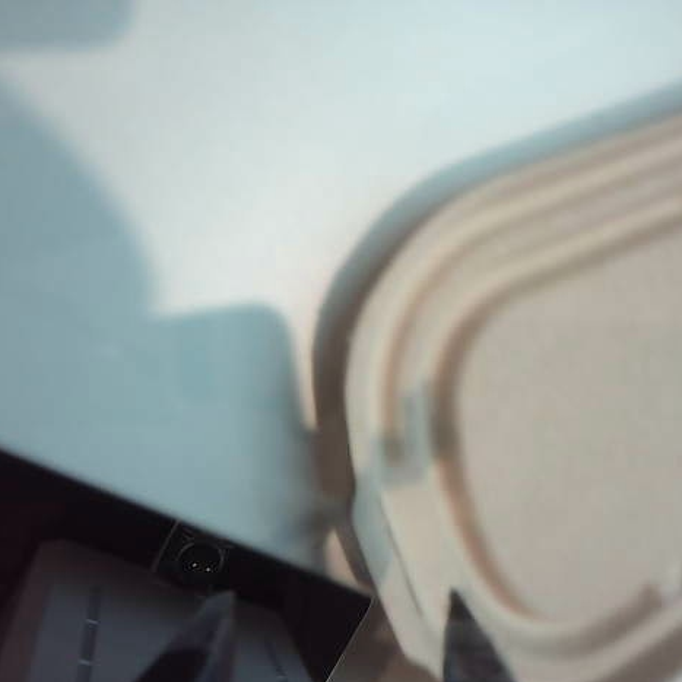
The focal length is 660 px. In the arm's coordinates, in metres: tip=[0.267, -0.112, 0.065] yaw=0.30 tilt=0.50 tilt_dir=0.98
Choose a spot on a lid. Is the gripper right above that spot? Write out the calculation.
Lid: at (627, 424)
Where the gripper would land: (274, 496)
Offset right in the image ≈ 0.082 m
Offset up in the image ≈ 0.009 m
Image right, in the arm's axes = (cos(yaw), sin(yaw)) = (cos(0.30), sin(0.30)) = (0.955, 0.296)
Image up, in the arm's axes = (-sin(yaw), cos(yaw)) = (-0.296, 0.955)
Move = offset right × image right + offset up × image up = 0.082 × (0.955, 0.296) + 0.009 × (-0.296, 0.955) = (0.076, 0.033) m
Target = tip + move = (0.267, -0.112) + (0.076, 0.033) = (0.343, -0.079) m
Length of the move = √(0.076² + 0.033²) = 0.083 m
Lined up (within 0.02 m)? 0.083 ≥ 0.02, so no
